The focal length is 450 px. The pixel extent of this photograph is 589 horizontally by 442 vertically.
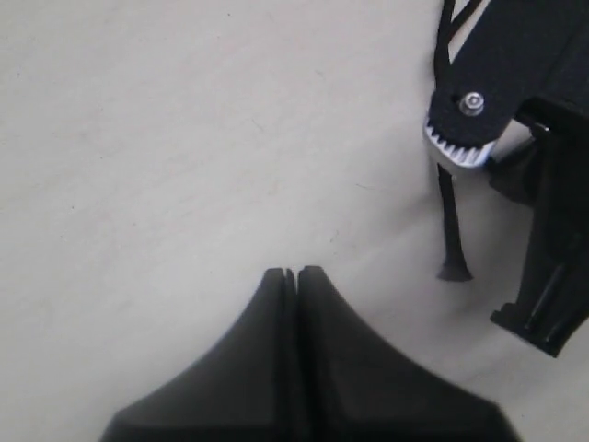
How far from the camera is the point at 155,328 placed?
0.891 ft

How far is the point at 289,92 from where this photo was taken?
29.0cm

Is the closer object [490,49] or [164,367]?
[490,49]

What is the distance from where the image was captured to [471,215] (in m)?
0.27

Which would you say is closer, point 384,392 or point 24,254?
point 384,392

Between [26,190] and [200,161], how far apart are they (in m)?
0.12

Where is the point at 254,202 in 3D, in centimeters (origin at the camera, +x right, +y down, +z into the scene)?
(-2.4, 0.1, 27.9)

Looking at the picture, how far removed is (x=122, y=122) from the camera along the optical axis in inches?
11.66

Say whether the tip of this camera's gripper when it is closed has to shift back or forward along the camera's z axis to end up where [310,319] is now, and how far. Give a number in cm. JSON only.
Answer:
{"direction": "back", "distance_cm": 3.0}

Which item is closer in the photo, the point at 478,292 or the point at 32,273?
the point at 478,292

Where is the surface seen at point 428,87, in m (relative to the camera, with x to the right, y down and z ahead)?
(0.084, -0.070, 0.281)

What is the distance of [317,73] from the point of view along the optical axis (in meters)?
0.29

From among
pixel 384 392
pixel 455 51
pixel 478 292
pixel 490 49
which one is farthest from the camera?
pixel 455 51

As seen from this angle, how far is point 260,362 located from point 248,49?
0.26 m

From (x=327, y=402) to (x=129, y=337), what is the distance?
242 mm

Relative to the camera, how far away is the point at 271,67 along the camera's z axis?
29.7 centimetres

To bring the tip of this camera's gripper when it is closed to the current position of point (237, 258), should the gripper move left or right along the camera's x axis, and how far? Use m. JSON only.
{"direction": "left", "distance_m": 0.035}

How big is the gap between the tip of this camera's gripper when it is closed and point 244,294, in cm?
15.6

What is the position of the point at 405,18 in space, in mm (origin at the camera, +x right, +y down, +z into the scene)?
(72, -117, 294)

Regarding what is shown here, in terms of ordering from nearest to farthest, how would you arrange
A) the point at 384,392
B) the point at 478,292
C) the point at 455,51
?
the point at 384,392, the point at 478,292, the point at 455,51

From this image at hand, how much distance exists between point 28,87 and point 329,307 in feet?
1.01

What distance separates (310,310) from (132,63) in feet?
0.89

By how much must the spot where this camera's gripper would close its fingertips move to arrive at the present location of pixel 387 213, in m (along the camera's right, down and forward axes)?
(0.055, -0.024, 0.150)

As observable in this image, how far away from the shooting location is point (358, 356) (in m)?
0.07

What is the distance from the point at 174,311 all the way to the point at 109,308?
40mm

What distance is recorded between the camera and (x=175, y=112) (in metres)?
0.30

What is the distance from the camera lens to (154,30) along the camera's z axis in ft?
1.03
